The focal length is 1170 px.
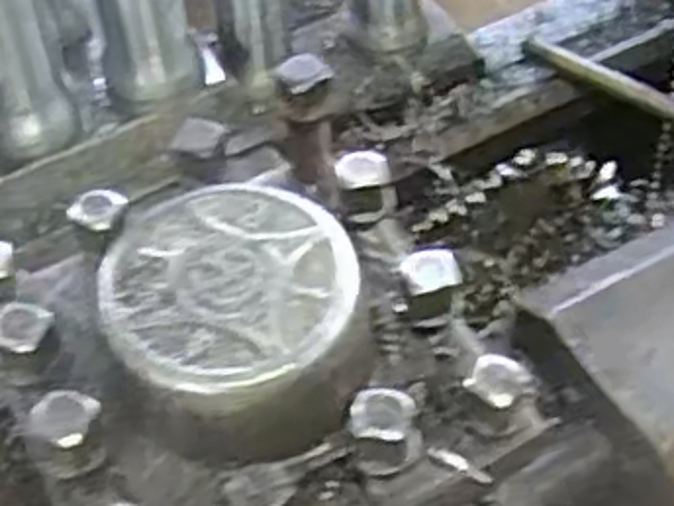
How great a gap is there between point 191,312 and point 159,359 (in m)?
0.019

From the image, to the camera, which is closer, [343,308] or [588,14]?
[343,308]

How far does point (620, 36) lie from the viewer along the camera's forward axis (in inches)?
31.88

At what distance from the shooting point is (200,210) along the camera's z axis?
0.394 metres

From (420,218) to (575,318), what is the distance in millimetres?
238

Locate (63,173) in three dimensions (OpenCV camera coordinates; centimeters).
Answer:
(-14.9, -4.4, 63.7)

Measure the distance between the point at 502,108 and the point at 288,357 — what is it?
0.446 m

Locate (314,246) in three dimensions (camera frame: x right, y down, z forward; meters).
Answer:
(-0.007, -0.003, 0.384)

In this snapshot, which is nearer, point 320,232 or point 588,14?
point 320,232

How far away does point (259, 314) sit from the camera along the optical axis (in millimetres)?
369

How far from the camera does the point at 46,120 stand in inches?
25.19

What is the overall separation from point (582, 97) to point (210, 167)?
408 mm

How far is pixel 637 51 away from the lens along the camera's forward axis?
801 millimetres

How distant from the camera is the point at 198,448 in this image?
370mm

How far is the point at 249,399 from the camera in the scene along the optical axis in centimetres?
35.8

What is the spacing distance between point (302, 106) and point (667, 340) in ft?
0.626

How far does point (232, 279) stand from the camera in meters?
0.377

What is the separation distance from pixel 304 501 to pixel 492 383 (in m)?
0.071

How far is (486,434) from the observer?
15.38 inches

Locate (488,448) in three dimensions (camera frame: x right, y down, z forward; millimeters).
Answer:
(50, 64, 390)
